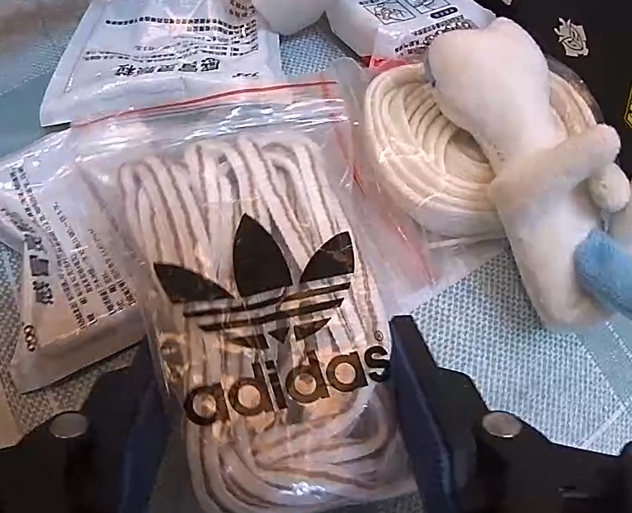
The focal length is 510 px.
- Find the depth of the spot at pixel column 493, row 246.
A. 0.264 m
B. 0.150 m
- B. 0.150 m
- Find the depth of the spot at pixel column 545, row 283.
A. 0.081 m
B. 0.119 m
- B. 0.119 m
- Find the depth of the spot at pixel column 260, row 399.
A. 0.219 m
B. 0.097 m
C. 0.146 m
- B. 0.097 m
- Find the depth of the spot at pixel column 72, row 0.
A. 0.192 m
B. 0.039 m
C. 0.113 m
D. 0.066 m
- A. 0.192 m
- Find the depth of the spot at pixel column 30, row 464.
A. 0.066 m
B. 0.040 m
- A. 0.066 m
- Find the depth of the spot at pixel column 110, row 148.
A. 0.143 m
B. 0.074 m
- A. 0.143 m
